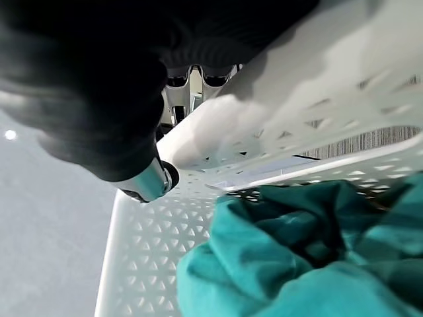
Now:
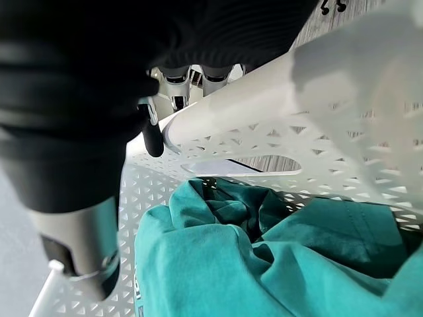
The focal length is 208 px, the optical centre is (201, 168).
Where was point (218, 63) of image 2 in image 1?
on the gripper
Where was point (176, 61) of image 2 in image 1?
on the gripper
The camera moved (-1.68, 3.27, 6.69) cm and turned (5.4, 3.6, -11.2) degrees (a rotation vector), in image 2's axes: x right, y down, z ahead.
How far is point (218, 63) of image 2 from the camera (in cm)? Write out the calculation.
Same point in image 1: it moves with the camera, so can't triangulate
Depth by eye: about 8.6 cm
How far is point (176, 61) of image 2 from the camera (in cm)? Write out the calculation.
Same point in image 1: it moves with the camera, so can't triangulate
Depth by eye: about 8.0 cm
